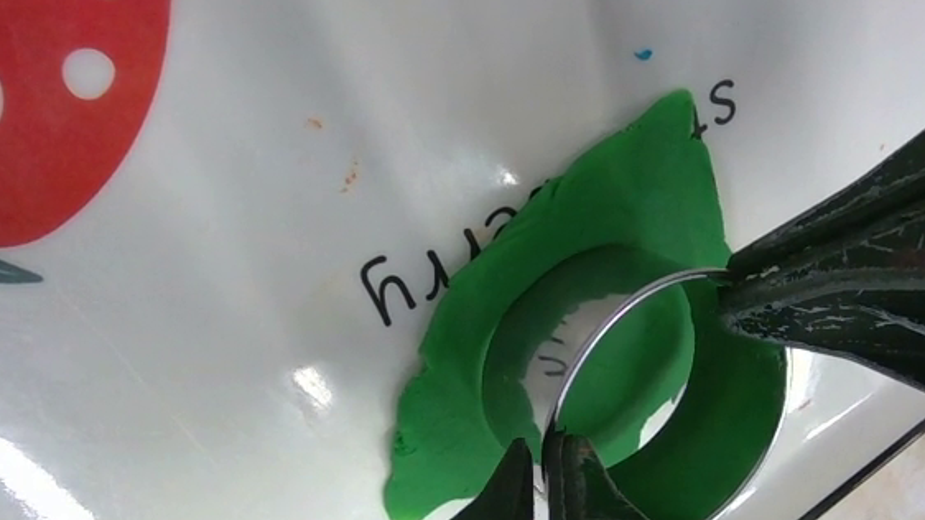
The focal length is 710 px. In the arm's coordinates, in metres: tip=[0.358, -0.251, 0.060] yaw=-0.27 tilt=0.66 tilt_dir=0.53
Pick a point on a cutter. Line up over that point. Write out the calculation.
Cutter: pixel (604, 320)
Going straight down, the gripper lands at: (502, 406)
Error right in the picture ≈ 0.015 m
Error up in the picture ≈ 0.025 m
Picture right, in the arm's axes = (cos(yaw), sin(yaw)) = (cos(-0.27), sin(-0.27)) = (0.964, -0.267)
Picture up, in the arm's axes = (-sin(yaw), cos(yaw)) = (0.267, 0.964)
Move = error right × picture right + error up × picture up = 0.015 × (0.964, -0.267) + 0.025 × (0.267, 0.964) = (0.021, 0.020) m
New position = tip + move = (0.358, -0.251) + (0.021, 0.020) = (0.379, -0.231) m
Distance to move = √(0.021² + 0.020²) = 0.029 m
Lined up before moving (within 0.02 m)? 0.029 ≥ 0.02, so no
